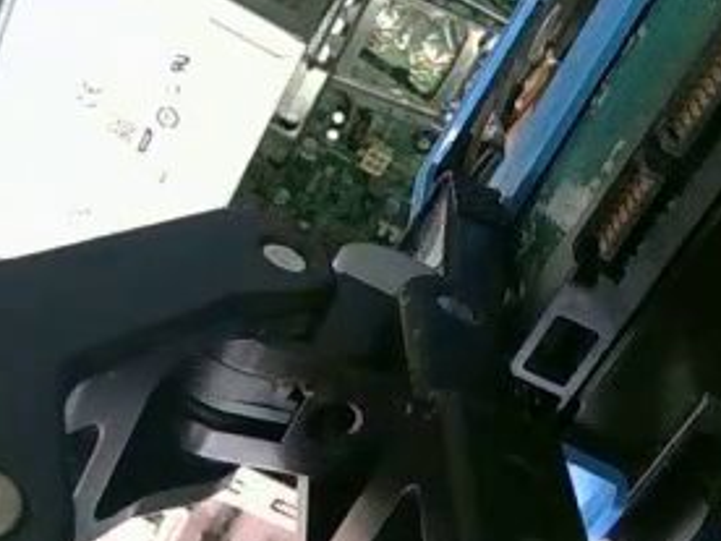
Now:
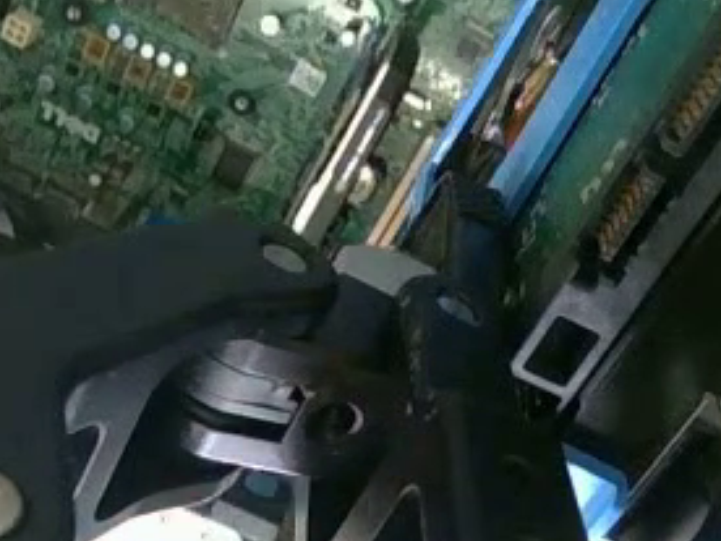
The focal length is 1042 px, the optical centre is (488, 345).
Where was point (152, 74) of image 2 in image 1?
hidden
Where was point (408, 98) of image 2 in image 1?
out of view
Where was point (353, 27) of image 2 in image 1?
hidden
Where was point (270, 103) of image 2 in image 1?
hidden
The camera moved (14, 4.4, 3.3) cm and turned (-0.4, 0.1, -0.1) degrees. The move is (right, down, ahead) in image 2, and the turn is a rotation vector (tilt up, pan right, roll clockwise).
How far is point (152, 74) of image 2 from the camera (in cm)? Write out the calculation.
In image 1: hidden, so can't triangulate
Depth: about 43.3 cm
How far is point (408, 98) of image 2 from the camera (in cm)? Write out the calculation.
In image 1: out of view, so can't triangulate
Depth: about 43.2 cm
